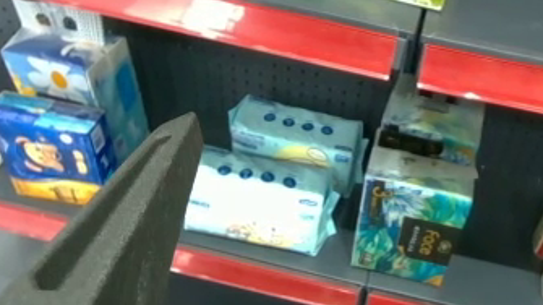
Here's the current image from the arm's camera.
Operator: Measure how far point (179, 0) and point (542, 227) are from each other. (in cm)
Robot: About 60 cm, straight-line.
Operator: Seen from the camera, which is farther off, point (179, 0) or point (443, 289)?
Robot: Point (443, 289), by depth.
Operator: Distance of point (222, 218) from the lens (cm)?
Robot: Roughly 76 cm.
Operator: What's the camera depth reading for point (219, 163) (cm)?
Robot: About 77 cm from the camera.
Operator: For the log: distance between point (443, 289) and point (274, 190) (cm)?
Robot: I get 28 cm.
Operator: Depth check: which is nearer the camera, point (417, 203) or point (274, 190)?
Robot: Point (417, 203) is nearer the lens.
